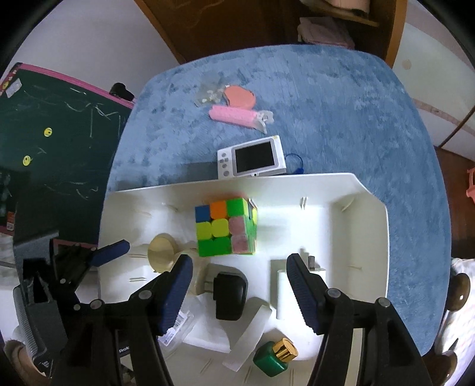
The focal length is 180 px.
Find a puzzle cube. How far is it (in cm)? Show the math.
Location: (226, 225)
Endpoints: (225, 200), (228, 254)
Size in pixels = √((228 − 225)² + (254 − 200)²) = 54 px
Actual size ≈ 5.3 cm
Depth = focal length × actual size / size in pixels = 180 × 5.3 / 54 = 17.7 cm
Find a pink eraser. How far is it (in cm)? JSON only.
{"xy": [241, 117], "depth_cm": 24.7}
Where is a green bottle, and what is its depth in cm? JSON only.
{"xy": [272, 357], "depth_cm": 15.2}
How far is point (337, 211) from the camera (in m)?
0.201
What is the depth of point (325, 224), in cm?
20.3
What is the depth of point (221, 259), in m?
0.228
